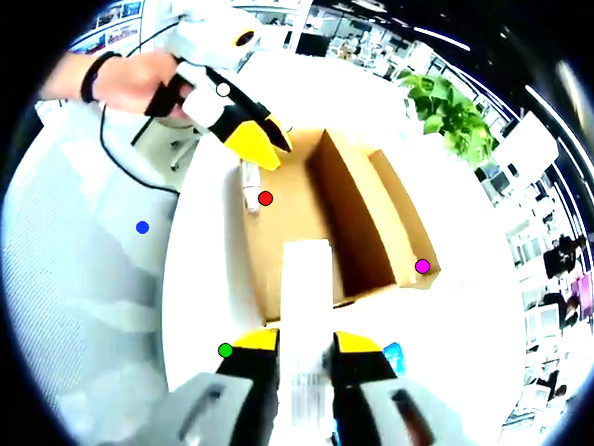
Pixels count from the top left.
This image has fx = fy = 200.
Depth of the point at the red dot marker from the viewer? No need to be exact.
The point at the red dot marker sits about 13 inches away.
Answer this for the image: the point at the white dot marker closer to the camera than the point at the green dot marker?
Yes.
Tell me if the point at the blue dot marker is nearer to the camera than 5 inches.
No.
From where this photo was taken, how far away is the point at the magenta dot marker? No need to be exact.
That's 12 inches.
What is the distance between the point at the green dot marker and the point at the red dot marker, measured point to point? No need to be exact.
Estimated: 9 inches.
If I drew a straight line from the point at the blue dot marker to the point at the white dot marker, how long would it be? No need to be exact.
approx 8 inches
